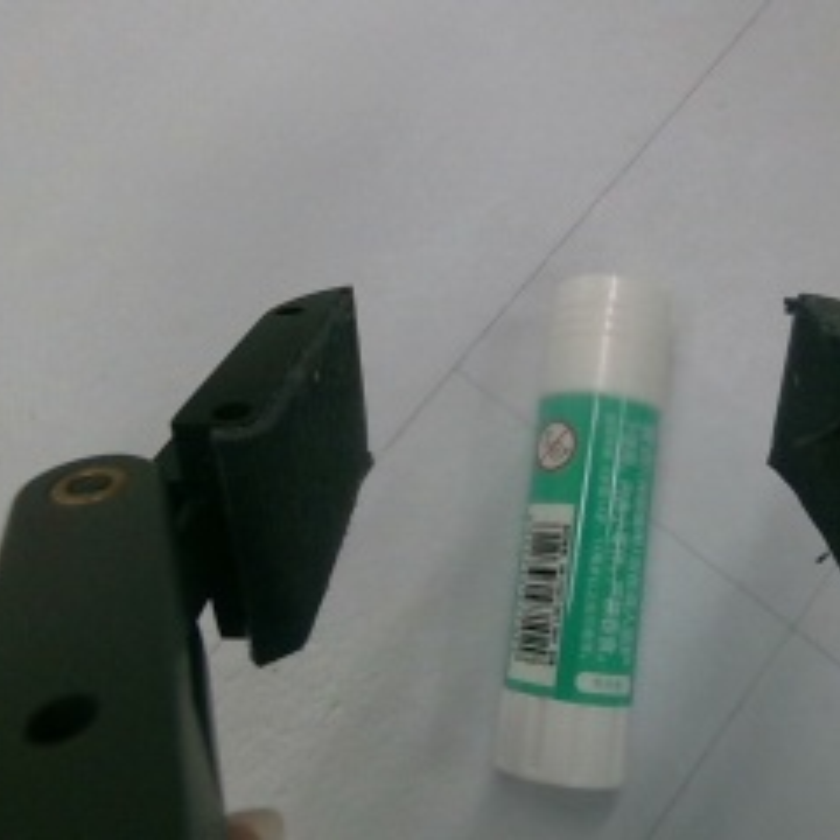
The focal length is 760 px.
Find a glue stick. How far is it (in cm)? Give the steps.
Pixel: (607, 379)
Edges: (556, 782), (618, 278)
Span in pixels = sqrt((618 - 556)^2 + (782 - 278)^2) = 508 px
Actual span ≈ 9.4 cm
Depth = focal length * actual span / span in pixels = 760 * 9.4 / 508 = 14.1 cm
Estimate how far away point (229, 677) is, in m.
0.158
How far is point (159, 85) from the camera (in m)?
0.194
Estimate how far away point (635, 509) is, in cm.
14.2
